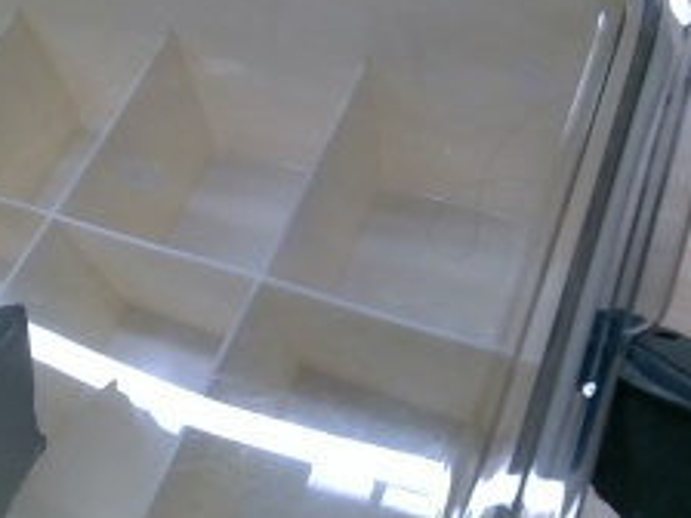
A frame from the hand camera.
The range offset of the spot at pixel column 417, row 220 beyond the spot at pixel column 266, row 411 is 3.3 centimeters.
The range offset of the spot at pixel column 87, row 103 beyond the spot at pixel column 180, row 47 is 3.3 centimeters.
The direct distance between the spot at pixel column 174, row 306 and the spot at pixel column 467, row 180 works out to 8.4 centimeters.
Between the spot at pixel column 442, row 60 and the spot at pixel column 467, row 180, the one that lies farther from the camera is the spot at pixel column 467, row 180.
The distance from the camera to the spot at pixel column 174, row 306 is 17.3 centimeters.
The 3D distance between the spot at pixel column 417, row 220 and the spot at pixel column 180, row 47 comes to 8.1 centimeters.
